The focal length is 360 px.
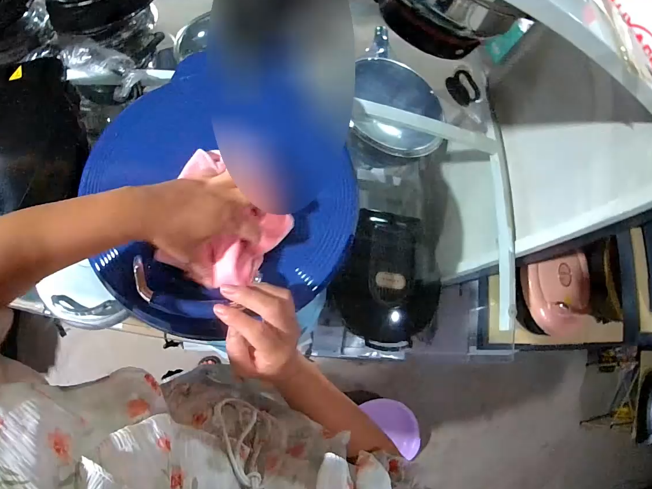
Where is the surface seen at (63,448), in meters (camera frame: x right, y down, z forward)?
(-0.148, 0.116, 0.137)

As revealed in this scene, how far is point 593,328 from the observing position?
1.06m

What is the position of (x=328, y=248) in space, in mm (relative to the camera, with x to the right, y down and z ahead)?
(3, 4, 407)

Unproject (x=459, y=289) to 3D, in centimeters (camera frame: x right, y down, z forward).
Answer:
(41.2, 13.1, 103.7)

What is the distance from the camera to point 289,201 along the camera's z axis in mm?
399

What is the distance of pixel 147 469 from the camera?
15.1 cm

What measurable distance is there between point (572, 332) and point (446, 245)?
1.803 ft

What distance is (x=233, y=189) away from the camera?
0.33 metres

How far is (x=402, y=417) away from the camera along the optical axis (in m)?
1.26

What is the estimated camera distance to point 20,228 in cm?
19.9

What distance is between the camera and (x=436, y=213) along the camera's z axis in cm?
101.0

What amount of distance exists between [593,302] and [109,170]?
1.29m

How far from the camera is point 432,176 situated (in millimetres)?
1055

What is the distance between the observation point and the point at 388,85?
967 millimetres
